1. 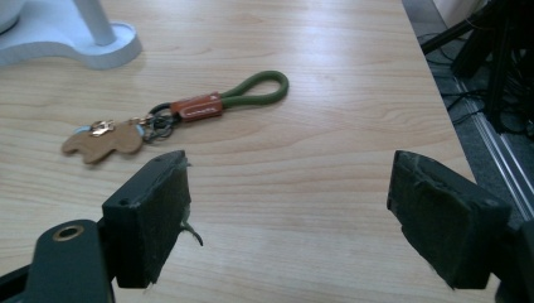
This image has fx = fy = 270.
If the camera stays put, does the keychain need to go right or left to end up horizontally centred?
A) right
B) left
A)
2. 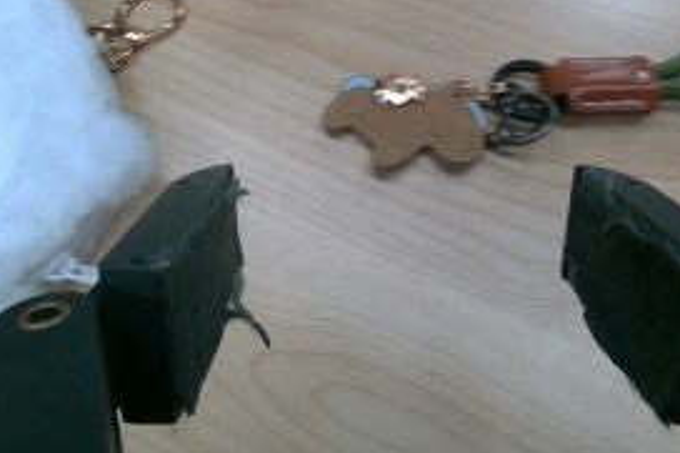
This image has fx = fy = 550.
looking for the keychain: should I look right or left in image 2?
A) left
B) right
B)
